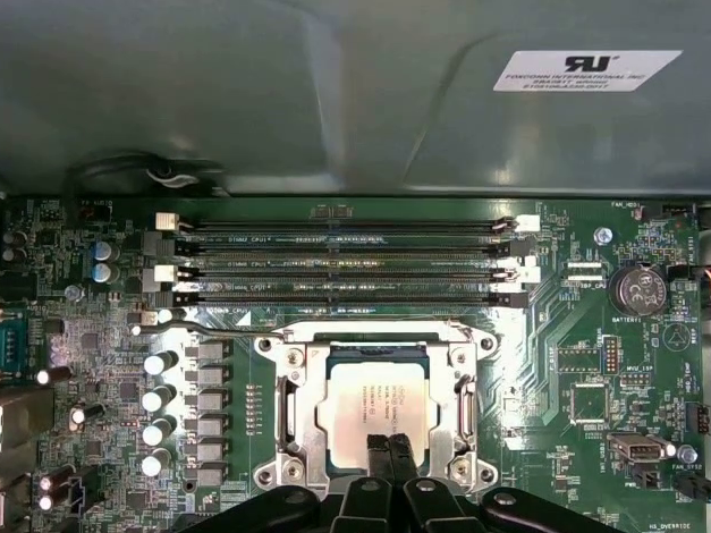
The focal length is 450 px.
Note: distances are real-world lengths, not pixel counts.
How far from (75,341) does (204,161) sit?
0.099 meters

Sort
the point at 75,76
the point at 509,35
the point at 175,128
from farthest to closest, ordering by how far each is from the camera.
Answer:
the point at 175,128 → the point at 75,76 → the point at 509,35

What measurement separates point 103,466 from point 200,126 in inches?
5.94

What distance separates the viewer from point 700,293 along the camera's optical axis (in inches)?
7.69

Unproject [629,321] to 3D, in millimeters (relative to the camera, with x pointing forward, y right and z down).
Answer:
(194, 120, 24)

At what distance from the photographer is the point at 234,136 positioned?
0.447 feet

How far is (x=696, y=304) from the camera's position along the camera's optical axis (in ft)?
0.640

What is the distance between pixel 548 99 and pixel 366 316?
113 millimetres

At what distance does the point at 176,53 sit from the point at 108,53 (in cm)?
1.4

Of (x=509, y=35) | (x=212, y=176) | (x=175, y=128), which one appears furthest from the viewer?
(x=212, y=176)

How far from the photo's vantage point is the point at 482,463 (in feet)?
0.616

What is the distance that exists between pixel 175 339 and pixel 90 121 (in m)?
0.097

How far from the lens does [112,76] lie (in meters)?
0.099

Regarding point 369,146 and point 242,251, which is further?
point 242,251

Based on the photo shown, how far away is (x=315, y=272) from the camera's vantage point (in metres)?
0.191

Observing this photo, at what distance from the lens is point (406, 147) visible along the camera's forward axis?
0.459ft

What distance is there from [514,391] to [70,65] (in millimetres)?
187

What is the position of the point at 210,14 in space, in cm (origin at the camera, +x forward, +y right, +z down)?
(7.8, -2.5, -4.4)

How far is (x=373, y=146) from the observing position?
0.457 ft

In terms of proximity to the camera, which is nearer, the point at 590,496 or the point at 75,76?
the point at 75,76

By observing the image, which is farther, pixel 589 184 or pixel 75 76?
pixel 589 184

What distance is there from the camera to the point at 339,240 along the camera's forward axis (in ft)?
0.629

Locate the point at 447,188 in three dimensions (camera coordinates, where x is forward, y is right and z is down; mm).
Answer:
(190, 39, -33)
